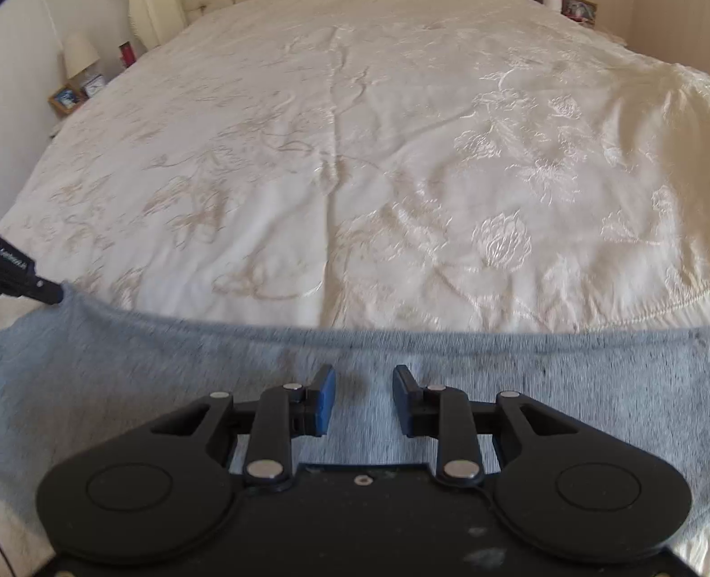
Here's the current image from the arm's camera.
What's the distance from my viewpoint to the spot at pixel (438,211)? 10.6 inches
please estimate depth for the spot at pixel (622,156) 11.2 inches
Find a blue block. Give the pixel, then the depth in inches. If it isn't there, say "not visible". not visible
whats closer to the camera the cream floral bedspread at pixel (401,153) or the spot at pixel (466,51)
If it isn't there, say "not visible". the cream floral bedspread at pixel (401,153)
